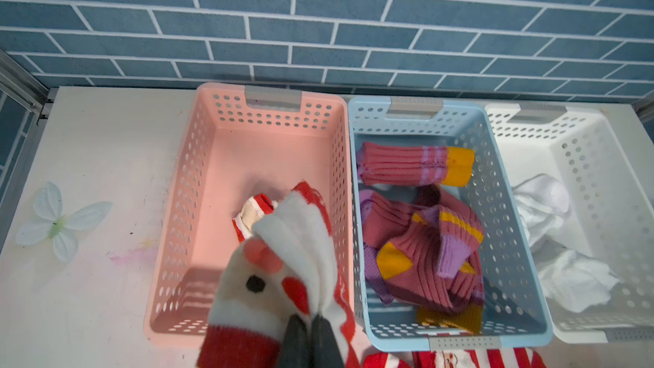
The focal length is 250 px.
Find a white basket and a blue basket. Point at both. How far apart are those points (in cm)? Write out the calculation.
White basket: at (556, 140), depth ~ 44.0 cm
Blue basket: at (392, 121), depth ~ 40.3 cm
Difference across the image ~ 29.9 cm
Depth difference = 44.0 - 40.3 = 3.7 cm
Distance = sqrt(difference across the image**2 + depth difference**2) = sqrt(29.9**2 + 3.7**2) = 30.1 cm
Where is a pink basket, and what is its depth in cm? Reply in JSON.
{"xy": [264, 138], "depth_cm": 42.0}
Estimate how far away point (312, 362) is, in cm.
7.2
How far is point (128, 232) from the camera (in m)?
0.352
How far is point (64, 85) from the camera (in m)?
0.441
